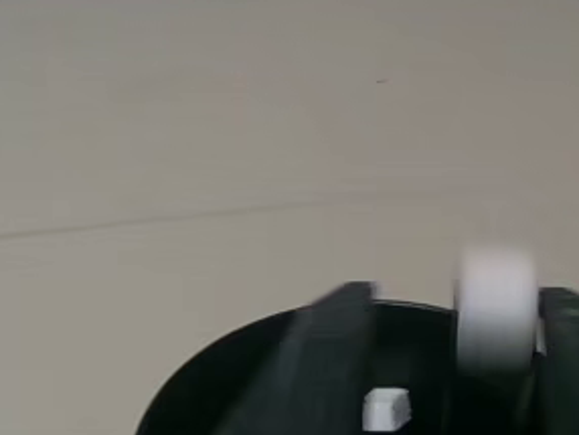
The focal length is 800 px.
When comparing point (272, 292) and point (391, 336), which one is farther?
point (272, 292)

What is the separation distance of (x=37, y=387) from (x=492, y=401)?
0.865ft

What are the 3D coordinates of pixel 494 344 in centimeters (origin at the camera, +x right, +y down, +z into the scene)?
(3.1, 1.9, 11.7)

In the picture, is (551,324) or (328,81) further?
(328,81)

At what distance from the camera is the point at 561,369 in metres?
0.100

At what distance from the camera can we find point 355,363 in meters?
0.101

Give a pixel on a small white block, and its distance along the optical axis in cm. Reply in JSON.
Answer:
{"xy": [387, 411], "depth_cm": 15.7}

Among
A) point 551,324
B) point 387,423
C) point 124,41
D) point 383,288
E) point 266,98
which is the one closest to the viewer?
point 551,324

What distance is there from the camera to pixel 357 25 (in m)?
0.765

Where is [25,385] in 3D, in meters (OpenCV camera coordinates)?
(-0.110, 0.071, 0.344)

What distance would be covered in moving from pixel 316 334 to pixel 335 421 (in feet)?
0.065

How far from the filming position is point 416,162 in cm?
50.0

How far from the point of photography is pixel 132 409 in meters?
0.325

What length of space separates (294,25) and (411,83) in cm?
19.8

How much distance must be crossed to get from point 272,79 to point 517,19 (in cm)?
27.2

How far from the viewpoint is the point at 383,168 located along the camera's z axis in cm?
49.4

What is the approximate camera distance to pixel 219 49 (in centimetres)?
72.6

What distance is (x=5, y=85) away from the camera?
0.679 metres
